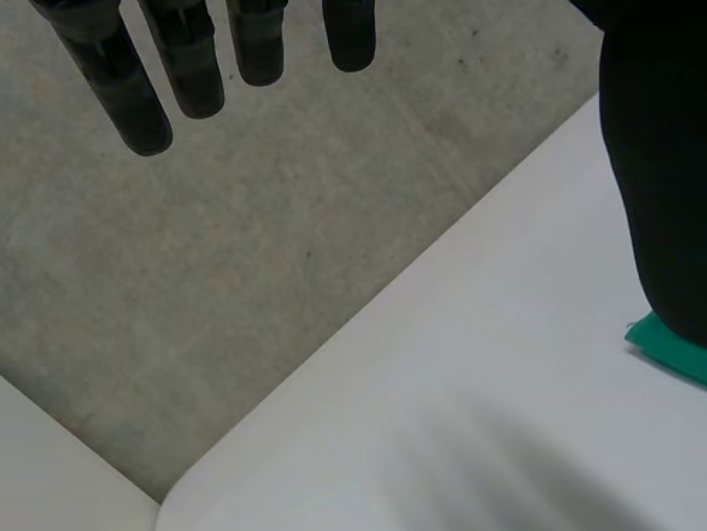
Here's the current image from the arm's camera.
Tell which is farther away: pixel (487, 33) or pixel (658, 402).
pixel (487, 33)

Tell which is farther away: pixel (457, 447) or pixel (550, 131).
pixel (550, 131)

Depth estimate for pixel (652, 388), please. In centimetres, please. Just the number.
28.8

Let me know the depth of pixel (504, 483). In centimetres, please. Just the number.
30.9

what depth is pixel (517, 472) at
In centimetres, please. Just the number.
30.9

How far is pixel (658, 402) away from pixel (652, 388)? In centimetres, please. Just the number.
1.1

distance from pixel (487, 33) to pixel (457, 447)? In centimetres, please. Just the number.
55.5

